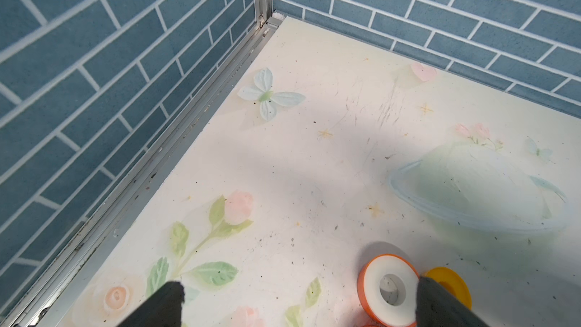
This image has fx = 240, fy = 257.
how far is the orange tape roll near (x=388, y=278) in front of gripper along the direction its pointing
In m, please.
In the pointing direction, the distance still to close between the jaws and the orange tape roll near (x=388, y=278) is 0.140 m.
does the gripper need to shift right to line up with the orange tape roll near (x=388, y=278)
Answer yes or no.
yes
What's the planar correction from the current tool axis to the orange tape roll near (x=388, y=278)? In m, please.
The in-plane displacement from the gripper axis to the orange tape roll near (x=388, y=278) amounts to 0.115 m right and 0.189 m down.
